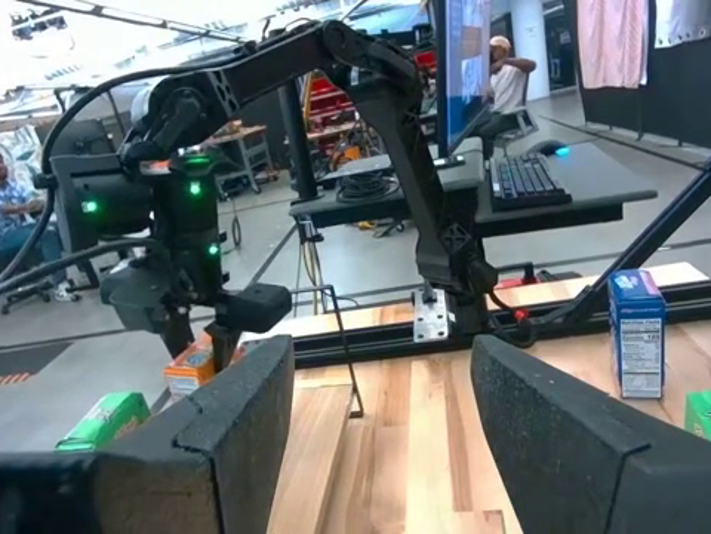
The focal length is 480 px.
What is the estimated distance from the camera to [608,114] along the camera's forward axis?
556.6 cm

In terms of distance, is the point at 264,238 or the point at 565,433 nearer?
the point at 565,433

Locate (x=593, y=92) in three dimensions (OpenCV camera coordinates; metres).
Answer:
(2.759, -2.024, 5.647)

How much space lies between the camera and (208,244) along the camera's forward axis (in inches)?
16.87

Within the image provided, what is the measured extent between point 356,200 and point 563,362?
63.0 cm

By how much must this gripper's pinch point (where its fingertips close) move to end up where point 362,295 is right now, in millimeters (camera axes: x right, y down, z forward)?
(32, 161, 2911)

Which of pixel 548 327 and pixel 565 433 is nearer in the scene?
pixel 565 433

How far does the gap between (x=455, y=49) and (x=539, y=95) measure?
504.4cm

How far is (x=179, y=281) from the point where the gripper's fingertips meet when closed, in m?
0.334

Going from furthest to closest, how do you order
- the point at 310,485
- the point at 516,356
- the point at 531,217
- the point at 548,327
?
the point at 531,217 → the point at 548,327 → the point at 310,485 → the point at 516,356

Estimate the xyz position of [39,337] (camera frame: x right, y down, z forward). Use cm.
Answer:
(-243.5, 54.1, 358.3)

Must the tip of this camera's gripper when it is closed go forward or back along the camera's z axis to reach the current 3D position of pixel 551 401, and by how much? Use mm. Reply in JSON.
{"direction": "back", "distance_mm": 36}

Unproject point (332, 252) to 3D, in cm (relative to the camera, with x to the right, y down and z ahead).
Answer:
(-18.9, -11.4, 389.4)

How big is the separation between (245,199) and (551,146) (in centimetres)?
477.9

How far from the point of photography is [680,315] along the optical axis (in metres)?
0.642

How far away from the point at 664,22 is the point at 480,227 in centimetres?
388.1

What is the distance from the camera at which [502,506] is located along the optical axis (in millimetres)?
436

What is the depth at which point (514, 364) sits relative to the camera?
8.9 centimetres

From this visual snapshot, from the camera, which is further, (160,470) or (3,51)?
(3,51)

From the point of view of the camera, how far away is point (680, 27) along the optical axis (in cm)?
369.0

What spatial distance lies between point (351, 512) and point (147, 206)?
343 mm

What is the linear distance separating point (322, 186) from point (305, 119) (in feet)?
0.575

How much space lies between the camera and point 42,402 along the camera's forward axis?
262.6 cm

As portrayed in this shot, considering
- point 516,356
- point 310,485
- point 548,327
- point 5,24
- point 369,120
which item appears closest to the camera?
point 516,356

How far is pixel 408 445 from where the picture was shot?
0.534 m

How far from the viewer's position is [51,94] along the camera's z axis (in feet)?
15.549

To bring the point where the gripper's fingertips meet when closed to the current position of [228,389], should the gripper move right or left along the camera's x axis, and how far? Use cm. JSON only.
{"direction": "left", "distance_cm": 2.7}
